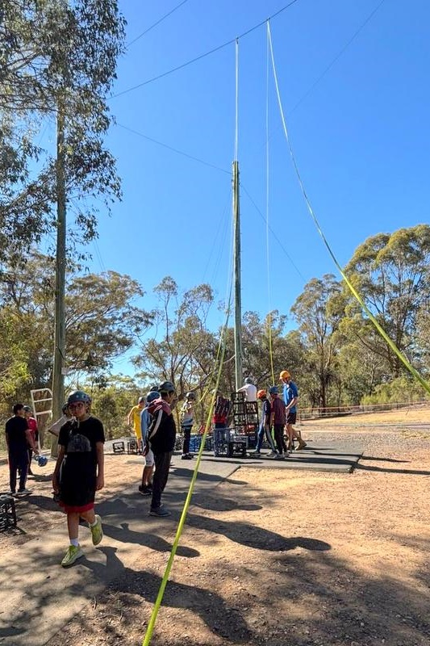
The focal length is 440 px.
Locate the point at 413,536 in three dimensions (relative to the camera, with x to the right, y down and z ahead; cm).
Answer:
(186, 200, 415)

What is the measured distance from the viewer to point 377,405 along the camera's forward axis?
26.3m

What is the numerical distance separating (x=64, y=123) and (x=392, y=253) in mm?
27085

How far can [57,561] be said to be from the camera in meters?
3.90

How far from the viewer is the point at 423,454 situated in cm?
849

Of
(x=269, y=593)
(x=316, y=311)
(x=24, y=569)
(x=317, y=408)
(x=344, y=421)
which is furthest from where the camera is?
(x=316, y=311)

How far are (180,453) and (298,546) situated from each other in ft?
21.0

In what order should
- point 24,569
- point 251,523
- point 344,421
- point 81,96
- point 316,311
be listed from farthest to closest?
point 316,311 > point 344,421 > point 81,96 > point 251,523 > point 24,569

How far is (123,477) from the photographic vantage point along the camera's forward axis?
25.1 ft

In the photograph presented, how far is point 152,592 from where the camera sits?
3.20 metres

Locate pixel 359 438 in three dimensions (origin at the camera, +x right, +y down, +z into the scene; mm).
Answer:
(3809, 3032, 11680)

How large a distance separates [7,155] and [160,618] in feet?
23.7

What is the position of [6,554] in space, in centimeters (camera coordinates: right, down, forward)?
(-199, 220, 422)

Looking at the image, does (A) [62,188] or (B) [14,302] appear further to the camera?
(B) [14,302]

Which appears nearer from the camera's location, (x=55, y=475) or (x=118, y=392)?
(x=55, y=475)

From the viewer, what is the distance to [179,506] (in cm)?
548

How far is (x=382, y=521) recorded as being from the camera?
458 centimetres

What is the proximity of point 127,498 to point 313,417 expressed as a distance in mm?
23588

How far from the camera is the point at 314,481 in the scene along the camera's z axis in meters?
6.56

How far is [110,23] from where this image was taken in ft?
24.9

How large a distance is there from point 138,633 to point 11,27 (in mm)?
8063

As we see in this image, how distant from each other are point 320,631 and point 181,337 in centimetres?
2289
